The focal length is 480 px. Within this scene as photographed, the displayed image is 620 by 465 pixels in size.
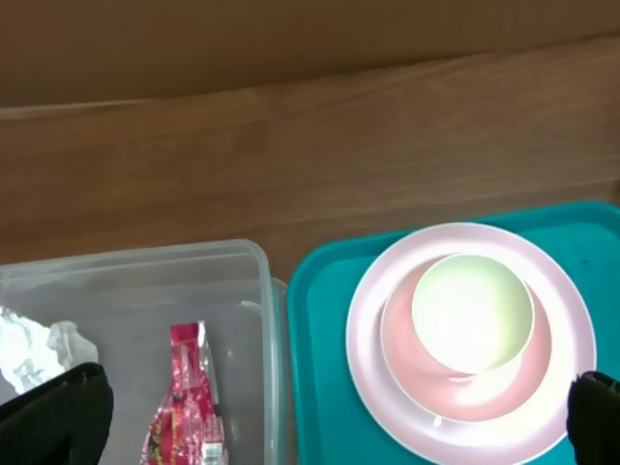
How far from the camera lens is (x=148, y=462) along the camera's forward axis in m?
0.36

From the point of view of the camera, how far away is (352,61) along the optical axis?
495mm

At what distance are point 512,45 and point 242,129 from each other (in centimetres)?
29.1

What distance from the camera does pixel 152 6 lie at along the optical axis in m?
0.44

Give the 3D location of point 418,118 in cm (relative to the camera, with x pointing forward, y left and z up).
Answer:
(46.7, -10.8, 11.3)

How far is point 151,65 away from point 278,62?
134mm

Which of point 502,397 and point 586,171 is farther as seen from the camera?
point 586,171

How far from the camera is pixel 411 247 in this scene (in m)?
0.39

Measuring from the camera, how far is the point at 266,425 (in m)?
0.31

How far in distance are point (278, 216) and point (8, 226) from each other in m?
0.29

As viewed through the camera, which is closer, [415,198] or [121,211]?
[415,198]

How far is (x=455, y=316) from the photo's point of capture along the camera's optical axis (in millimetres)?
297

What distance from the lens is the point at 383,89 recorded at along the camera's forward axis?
19.19 inches

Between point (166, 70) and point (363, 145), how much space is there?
228mm

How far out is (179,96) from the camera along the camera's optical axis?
1.798 feet

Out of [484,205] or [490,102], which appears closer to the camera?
[484,205]

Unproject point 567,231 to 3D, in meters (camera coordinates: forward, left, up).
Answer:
(0.393, -0.219, 0.001)

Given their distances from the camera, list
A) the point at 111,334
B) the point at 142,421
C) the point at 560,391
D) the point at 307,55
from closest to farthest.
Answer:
1. the point at 560,391
2. the point at 142,421
3. the point at 111,334
4. the point at 307,55

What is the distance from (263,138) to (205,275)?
0.17 metres

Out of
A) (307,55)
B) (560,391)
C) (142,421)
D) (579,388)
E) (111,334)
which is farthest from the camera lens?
(307,55)

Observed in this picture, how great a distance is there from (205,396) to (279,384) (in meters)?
0.09

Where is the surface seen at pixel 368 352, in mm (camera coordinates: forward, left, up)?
(372, -46, -93)

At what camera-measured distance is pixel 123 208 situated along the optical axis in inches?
19.40
